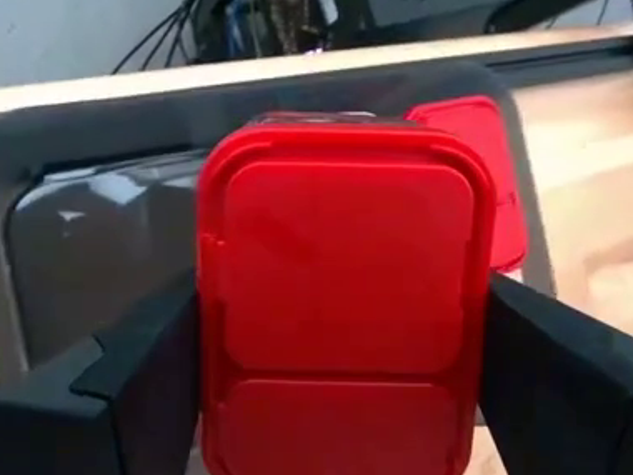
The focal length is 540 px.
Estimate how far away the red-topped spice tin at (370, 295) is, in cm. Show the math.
True size ≈ 4.5 cm
Endpoints: (199, 295), (485, 295)
Apparent size = 485 − 199 = 286 px
Depth = focal length × true size ÷ apparent size = 540 × 4.5 ÷ 286 = 8.5 cm
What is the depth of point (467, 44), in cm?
30.1
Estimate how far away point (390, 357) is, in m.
0.085
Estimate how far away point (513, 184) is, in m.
0.199
